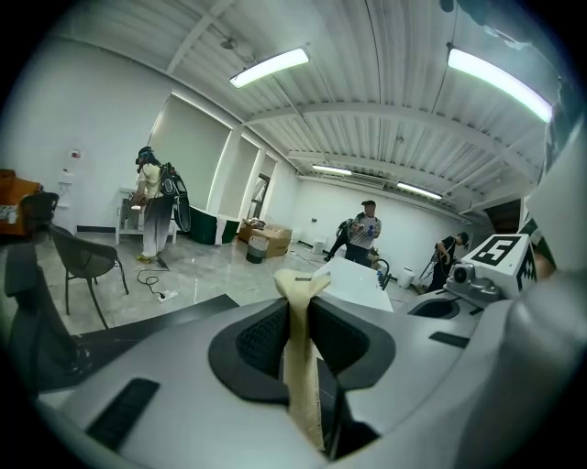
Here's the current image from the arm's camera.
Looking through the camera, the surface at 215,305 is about 1 foot away.
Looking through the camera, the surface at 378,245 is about 14 feet away.
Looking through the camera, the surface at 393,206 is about 13 feet away.
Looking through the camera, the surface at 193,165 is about 8 feet away.
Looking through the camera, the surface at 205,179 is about 9 feet away.
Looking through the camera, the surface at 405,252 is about 12 feet away.
